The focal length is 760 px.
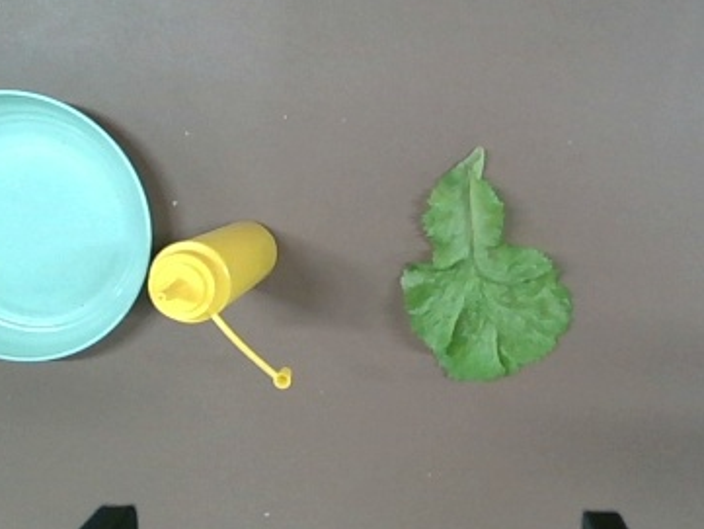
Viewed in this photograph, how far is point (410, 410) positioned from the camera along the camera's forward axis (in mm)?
586

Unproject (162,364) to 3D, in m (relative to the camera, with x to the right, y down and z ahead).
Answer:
(-0.145, 0.077, 0.601)

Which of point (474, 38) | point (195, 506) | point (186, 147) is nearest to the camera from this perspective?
point (474, 38)

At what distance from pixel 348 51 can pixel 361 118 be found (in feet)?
0.158

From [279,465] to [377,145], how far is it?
262 millimetres

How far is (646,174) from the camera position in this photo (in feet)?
1.759

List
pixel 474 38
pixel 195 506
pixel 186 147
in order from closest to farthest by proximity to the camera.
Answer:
pixel 474 38 < pixel 186 147 < pixel 195 506

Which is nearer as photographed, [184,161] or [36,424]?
[184,161]

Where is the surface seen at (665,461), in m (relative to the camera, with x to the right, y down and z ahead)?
(0.245, 0.154, 0.570)

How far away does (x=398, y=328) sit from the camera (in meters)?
0.576

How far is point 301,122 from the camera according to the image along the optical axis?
0.558 meters

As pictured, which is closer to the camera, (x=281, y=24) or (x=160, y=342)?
(x=281, y=24)

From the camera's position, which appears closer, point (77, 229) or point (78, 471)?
point (77, 229)

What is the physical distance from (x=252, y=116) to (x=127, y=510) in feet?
1.449

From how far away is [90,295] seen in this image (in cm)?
58.8

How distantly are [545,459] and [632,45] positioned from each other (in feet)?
1.045

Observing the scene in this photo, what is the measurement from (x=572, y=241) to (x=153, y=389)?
0.343 meters

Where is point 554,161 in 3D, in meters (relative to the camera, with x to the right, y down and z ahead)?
(0.149, -0.076, 0.542)

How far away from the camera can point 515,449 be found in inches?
22.90

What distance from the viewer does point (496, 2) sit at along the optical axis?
1.733 feet

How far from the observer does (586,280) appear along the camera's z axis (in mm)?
554

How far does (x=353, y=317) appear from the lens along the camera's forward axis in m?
0.579

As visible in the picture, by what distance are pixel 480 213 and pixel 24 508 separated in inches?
17.21
